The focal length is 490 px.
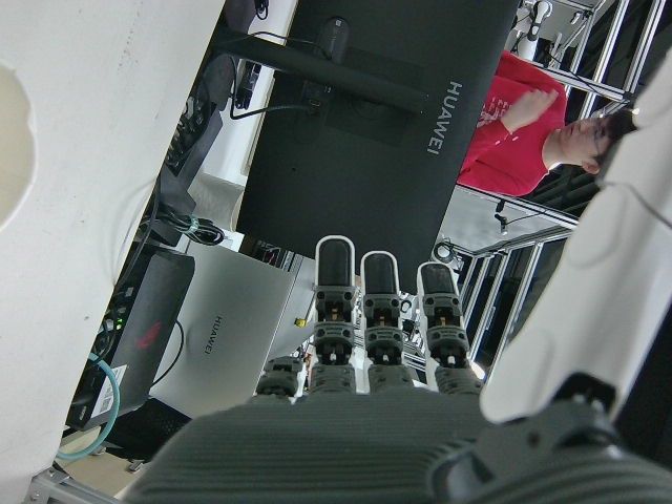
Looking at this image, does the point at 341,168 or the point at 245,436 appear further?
the point at 341,168

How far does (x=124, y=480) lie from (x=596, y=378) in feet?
2.751

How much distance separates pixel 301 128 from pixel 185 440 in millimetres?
727

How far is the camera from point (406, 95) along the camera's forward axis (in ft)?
2.196

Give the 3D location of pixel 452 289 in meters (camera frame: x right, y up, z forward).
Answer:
(0.052, -0.015, 0.221)

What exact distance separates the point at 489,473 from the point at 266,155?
2.502ft

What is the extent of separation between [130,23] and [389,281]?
36.6 centimetres

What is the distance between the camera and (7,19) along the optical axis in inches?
12.33

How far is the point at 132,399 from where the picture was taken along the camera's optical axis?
78.6 centimetres

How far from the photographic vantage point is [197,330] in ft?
3.003

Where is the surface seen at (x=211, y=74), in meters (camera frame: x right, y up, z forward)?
(-0.186, 0.269, 0.720)

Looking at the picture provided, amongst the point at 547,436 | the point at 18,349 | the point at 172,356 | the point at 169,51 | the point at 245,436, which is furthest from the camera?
the point at 172,356

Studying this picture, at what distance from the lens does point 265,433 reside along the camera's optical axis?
0.300 feet

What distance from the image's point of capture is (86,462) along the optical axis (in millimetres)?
746

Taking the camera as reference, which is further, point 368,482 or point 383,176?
point 383,176

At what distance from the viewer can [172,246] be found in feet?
2.618

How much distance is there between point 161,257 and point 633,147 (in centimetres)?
70.3

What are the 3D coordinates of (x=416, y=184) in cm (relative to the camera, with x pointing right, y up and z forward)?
(12.1, 11.0, 75.0)

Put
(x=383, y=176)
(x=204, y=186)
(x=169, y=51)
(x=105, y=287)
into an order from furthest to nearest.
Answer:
(x=204, y=186) > (x=383, y=176) > (x=105, y=287) > (x=169, y=51)

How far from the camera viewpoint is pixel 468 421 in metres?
0.092

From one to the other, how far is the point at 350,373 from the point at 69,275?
1.303 ft

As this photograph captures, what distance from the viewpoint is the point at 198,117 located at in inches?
29.62
